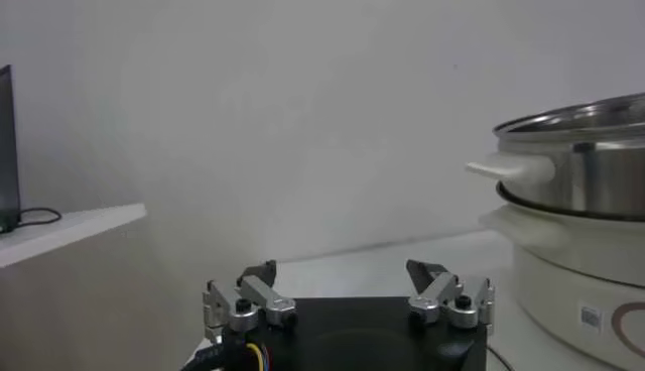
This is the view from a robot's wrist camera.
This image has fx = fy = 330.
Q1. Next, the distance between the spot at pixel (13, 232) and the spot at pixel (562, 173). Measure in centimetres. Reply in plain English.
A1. About 65.8 cm, straight-line.

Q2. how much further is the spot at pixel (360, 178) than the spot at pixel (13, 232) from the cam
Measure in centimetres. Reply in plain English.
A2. Roughly 21.3 cm.

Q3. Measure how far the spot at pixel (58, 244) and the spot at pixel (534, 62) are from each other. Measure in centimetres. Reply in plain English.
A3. Roughly 76.4 cm.

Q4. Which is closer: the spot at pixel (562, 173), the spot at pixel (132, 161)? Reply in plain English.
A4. The closer one is the spot at pixel (562, 173).

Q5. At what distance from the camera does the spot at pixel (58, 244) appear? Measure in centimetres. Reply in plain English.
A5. Roughly 37.2 cm from the viewpoint.

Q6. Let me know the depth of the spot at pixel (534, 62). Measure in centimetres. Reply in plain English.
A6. Close to 58.5 cm.

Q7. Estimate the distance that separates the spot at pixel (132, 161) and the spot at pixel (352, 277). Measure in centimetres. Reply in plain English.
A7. Roughly 52.6 cm in a straight line.

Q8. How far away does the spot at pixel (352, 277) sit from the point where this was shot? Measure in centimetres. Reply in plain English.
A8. I'd say 59.5 cm.

